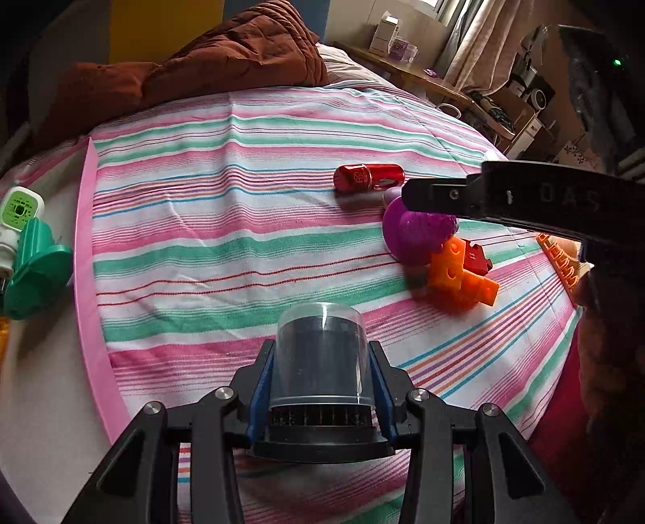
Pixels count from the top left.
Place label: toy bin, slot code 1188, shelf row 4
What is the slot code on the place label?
1188
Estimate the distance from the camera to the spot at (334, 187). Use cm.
Approx. 20.3 cm.
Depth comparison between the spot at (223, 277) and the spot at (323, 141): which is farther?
The spot at (323, 141).
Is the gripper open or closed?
It looks open.
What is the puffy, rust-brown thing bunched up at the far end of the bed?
It looks like a quilted blanket or padded jacket.
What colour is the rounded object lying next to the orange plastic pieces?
Purple.
